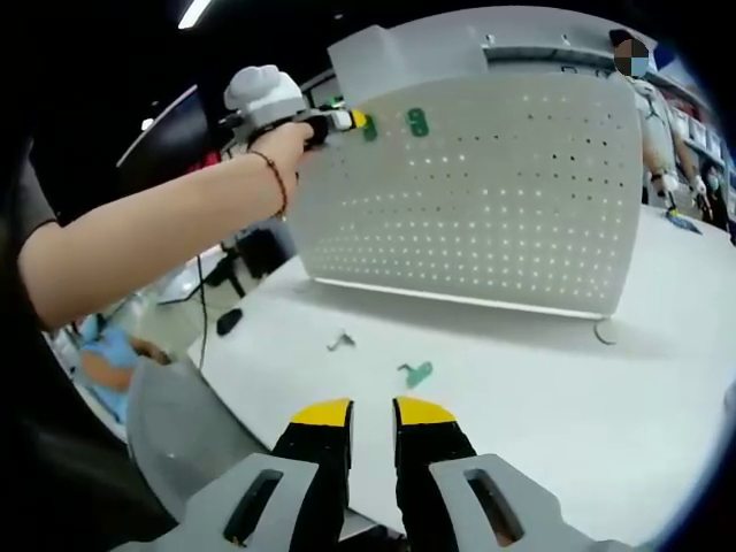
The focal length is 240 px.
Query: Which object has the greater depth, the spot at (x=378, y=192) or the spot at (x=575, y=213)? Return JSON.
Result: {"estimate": "spot at (x=378, y=192)"}
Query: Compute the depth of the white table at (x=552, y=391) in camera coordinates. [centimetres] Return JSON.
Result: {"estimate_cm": 23.1}
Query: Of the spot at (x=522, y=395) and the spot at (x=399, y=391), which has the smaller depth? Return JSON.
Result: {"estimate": "spot at (x=522, y=395)"}
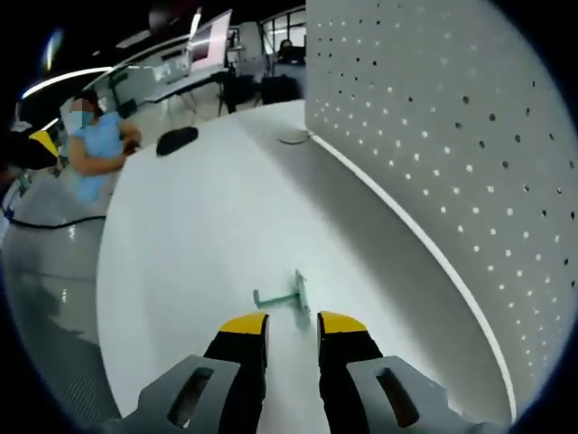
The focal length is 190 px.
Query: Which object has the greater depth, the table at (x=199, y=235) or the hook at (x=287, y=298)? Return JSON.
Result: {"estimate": "table"}
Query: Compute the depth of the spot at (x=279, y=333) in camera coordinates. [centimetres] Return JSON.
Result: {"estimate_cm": 13.1}
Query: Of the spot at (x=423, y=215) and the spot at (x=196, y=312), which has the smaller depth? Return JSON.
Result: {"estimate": "spot at (x=196, y=312)"}
